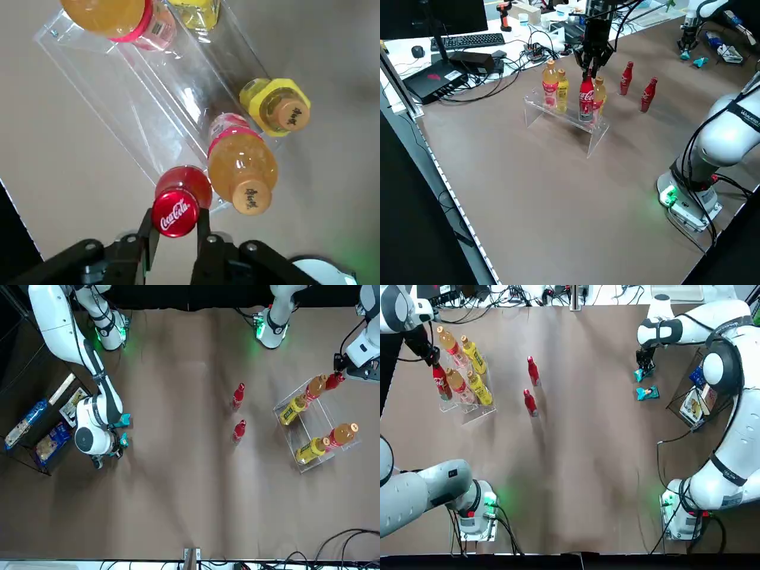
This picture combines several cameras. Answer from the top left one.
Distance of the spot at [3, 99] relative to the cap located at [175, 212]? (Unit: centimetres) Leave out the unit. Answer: 56.1
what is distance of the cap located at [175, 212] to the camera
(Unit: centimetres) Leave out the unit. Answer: 13.3
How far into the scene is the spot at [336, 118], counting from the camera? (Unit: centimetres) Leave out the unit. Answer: 42.0
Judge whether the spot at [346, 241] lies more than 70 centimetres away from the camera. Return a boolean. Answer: False
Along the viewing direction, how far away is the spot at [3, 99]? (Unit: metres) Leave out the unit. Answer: 0.499
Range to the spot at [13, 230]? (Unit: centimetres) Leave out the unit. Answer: 59.1
